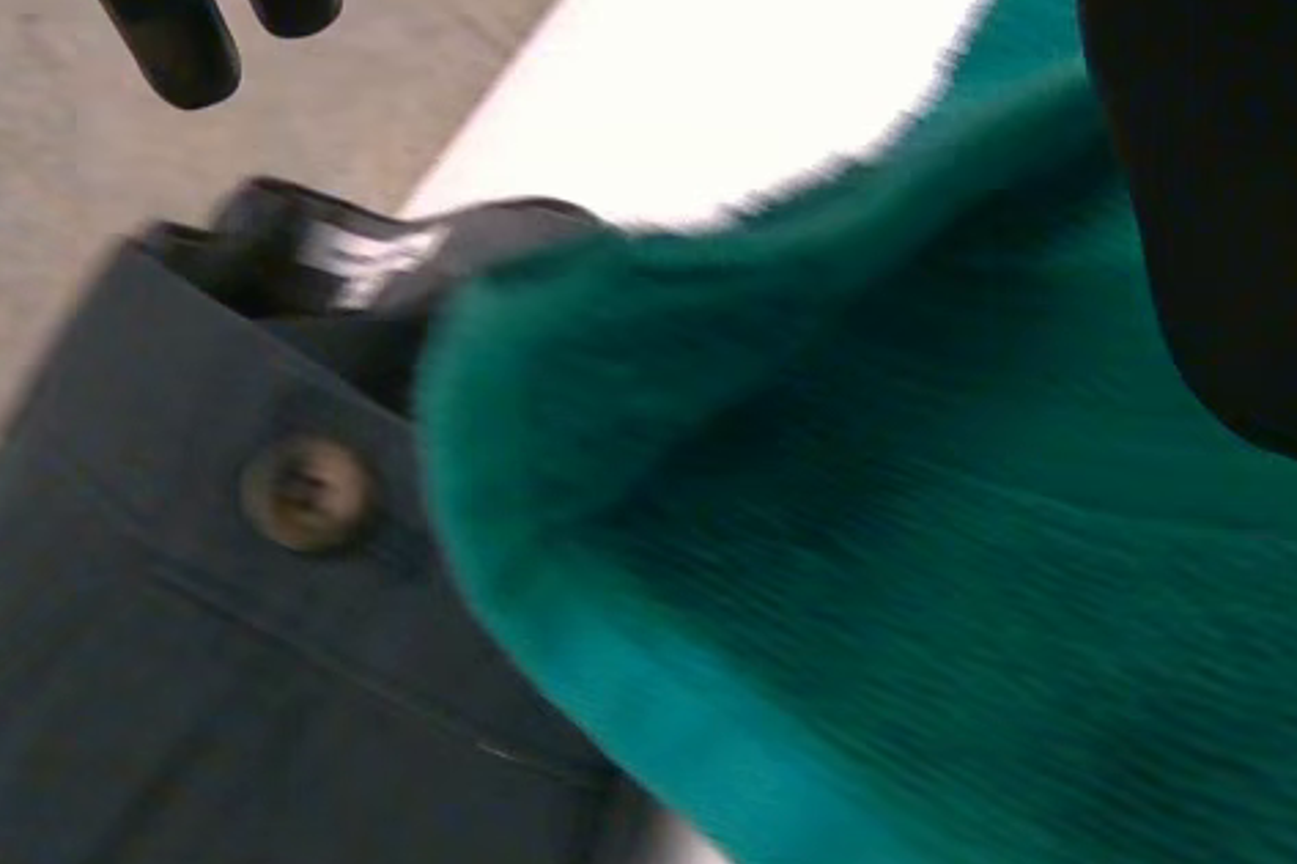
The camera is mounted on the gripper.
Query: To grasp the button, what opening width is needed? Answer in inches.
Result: 0.8
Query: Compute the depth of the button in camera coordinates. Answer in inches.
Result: 6.6
